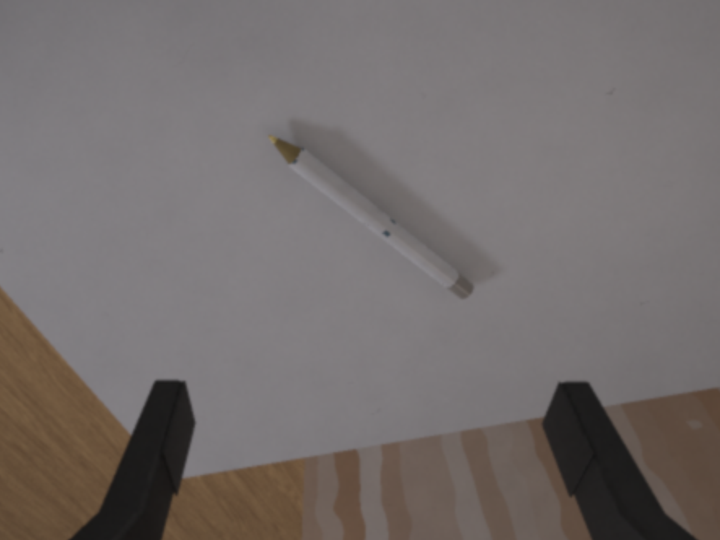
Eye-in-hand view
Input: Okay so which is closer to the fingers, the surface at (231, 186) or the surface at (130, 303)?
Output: surface at (231, 186)
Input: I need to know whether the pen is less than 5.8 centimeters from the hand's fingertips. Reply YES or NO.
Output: NO.
